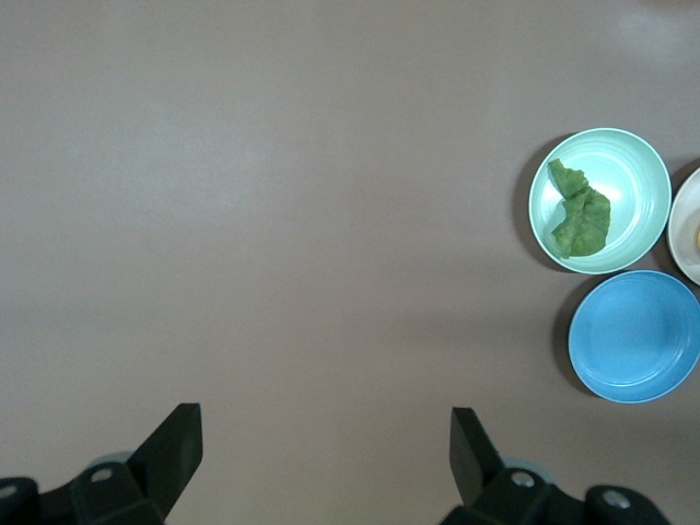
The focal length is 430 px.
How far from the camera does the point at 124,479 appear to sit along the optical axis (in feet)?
0.34

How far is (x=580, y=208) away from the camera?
0.57 meters

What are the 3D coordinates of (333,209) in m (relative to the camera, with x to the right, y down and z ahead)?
(-0.028, -0.080, 0.591)

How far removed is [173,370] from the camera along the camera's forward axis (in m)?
0.62

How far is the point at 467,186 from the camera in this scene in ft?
1.94

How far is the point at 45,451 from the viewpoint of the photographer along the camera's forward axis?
627mm

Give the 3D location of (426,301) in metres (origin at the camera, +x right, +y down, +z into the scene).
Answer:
(0.105, 0.049, 0.612)

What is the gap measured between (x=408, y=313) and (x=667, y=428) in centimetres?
44.4

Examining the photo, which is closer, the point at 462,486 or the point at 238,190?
the point at 462,486

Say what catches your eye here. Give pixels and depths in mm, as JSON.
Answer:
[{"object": "lettuce", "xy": [580, 219], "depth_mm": 577}]

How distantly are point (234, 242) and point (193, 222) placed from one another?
6.3 cm

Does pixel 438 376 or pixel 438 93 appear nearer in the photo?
pixel 438 93

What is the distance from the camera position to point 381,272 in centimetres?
60.5

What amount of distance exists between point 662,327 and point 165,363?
72.9 centimetres

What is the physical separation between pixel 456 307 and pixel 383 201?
0.19 meters

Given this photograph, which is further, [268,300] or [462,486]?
[268,300]

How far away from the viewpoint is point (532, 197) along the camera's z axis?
0.57m

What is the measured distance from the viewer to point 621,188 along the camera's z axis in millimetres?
589
